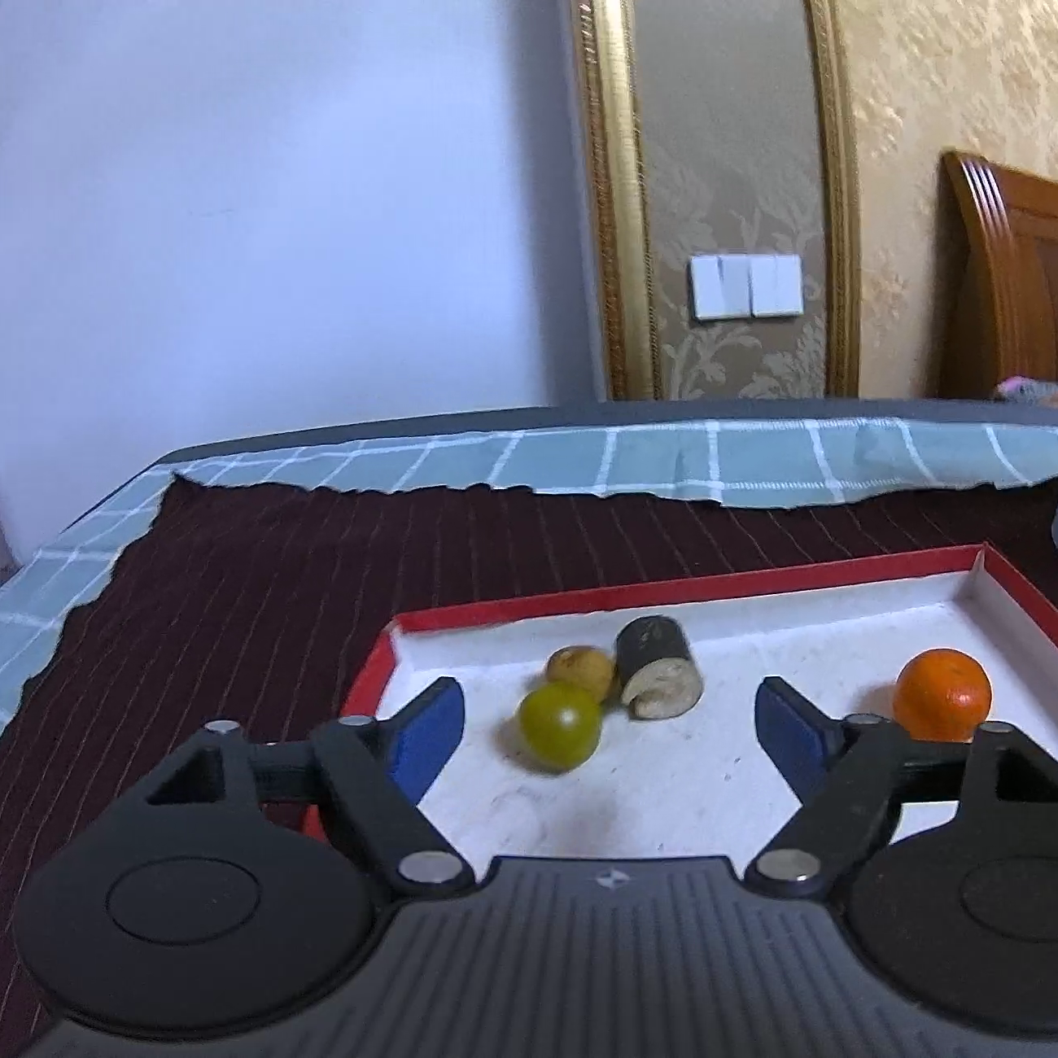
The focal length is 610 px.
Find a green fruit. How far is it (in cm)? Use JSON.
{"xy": [560, 718], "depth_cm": 22.0}
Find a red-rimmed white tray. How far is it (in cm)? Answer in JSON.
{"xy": [691, 784], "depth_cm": 21.9}
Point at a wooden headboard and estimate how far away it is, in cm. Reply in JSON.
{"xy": [1030, 306], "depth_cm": 82.2}
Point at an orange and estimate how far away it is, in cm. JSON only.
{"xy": [944, 692], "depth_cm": 20.5}
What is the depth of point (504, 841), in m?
0.201
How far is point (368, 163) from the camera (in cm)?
69.8
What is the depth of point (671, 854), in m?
0.192
